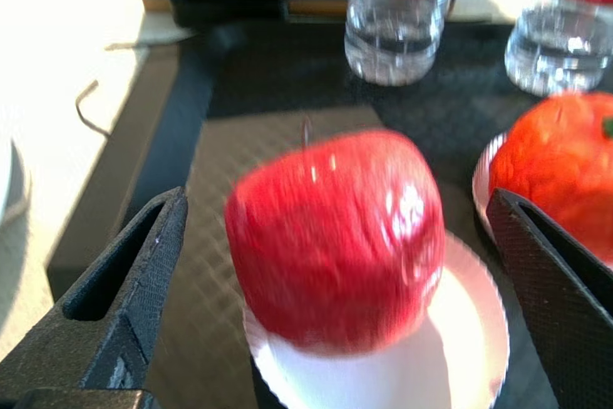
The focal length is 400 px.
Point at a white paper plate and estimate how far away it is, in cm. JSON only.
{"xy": [455, 361], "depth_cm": 15.9}
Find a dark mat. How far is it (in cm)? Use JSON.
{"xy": [280, 86], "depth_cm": 28.6}
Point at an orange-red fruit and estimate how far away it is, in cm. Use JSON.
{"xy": [587, 167], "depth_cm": 15.9}
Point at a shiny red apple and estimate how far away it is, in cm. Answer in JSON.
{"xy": [336, 235], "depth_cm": 11.3}
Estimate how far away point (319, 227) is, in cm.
11.4
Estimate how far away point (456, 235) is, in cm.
21.1
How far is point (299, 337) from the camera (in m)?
0.126
